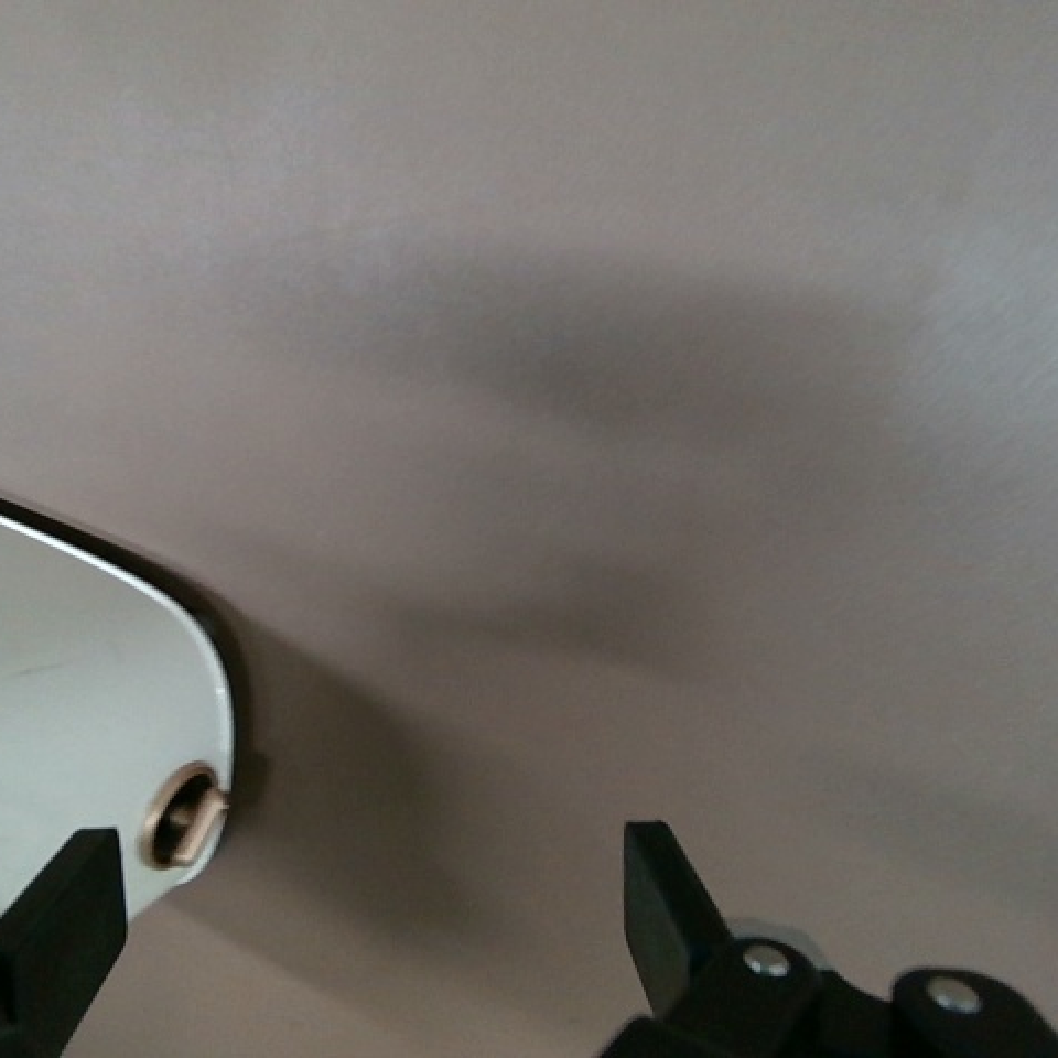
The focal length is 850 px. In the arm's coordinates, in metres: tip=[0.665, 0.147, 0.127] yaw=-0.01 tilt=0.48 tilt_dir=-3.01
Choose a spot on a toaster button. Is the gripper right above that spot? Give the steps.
Toaster button: at (186, 814)
Spot straight below the gripper: (597, 622)
Error right in the image ≈ -0.136 m
Error up in the image ≈ -0.075 m
Image right, in the arm's axes = (cos(yaw), sin(yaw)) = (cos(-0.01), sin(-0.01)) = (1.000, -0.010)
Image up, in the arm's axes = (-sin(yaw), cos(yaw)) = (0.010, 1.000)
Move = error right * image right + error up * image up = -0.136 * (1.000, -0.010) + (-0.075) * (0.010, 1.000) = (-0.137, -0.074) m
Goal = tip + move = (0.665, 0.147) + (-0.137, -0.074) = (0.528, 0.073) m
Distance to move = sqrt((-0.137)^2 + (-0.074)^2) = 0.156 m
Lined up (within 0.02 m)? 0.156 >= 0.02, so no
